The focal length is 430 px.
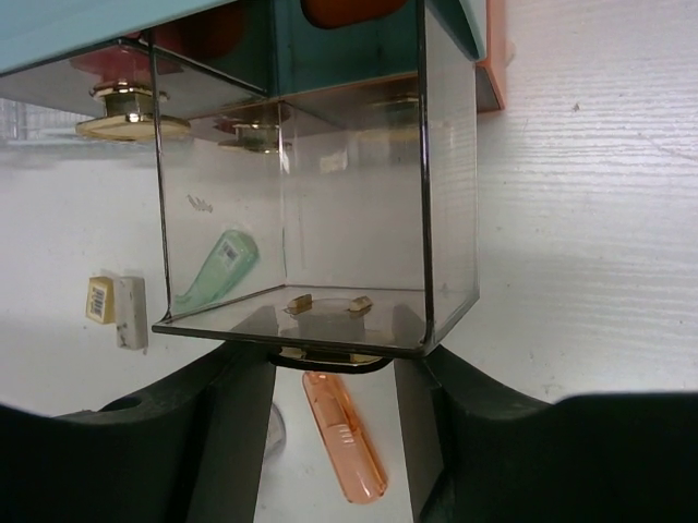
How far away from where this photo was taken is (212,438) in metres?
0.076

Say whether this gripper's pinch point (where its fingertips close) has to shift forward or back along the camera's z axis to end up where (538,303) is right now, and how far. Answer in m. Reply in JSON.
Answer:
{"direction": "forward", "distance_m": 0.062}

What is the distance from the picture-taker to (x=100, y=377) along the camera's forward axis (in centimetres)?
35.4

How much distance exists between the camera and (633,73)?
0.611 feet

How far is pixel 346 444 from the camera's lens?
0.250 meters

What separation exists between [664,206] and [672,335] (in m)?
0.057

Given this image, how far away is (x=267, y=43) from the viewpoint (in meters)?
0.161

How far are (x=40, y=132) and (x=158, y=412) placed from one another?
389 mm

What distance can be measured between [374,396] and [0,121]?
39.6 cm

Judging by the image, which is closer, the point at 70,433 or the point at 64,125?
the point at 70,433

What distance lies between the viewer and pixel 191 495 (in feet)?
0.218

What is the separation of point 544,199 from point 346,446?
0.173 m

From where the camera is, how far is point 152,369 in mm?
327

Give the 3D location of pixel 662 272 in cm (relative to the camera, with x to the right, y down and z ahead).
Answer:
(13.8, 0.4, 18.9)

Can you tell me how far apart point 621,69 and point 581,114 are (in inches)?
0.92

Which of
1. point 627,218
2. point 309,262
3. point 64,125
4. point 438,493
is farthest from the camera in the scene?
point 64,125

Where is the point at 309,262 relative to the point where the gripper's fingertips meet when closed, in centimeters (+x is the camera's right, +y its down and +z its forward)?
(-2.0, -2.1, 10.8)

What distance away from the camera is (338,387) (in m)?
0.255

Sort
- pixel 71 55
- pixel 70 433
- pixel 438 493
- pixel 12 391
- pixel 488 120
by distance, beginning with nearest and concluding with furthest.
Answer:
pixel 70 433
pixel 438 493
pixel 71 55
pixel 488 120
pixel 12 391

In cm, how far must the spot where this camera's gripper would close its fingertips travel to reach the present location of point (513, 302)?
10.9

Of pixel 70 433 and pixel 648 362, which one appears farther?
pixel 648 362

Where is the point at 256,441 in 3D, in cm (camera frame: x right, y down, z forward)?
(-2.4, 4.5, 10.9)

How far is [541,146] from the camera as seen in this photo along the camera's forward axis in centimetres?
20.4

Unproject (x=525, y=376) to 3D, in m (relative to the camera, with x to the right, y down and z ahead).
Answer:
(0.088, 0.057, 0.217)

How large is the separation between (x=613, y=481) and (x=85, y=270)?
39.6cm

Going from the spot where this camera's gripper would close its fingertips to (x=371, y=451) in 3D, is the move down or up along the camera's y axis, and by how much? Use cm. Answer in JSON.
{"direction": "down", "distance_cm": 9.1}
